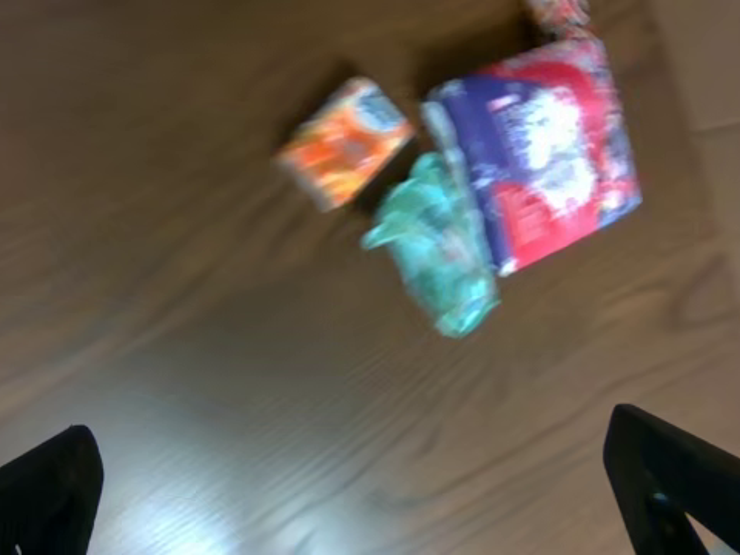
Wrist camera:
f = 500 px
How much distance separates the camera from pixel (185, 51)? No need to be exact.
31 centimeters
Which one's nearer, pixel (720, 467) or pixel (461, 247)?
pixel (720, 467)
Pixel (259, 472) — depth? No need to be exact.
35 centimeters
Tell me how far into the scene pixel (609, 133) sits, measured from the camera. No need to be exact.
35 centimeters
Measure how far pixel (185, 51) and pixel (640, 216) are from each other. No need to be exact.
39 centimeters
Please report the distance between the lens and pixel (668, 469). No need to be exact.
8 centimeters
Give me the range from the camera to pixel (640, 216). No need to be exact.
45 centimeters
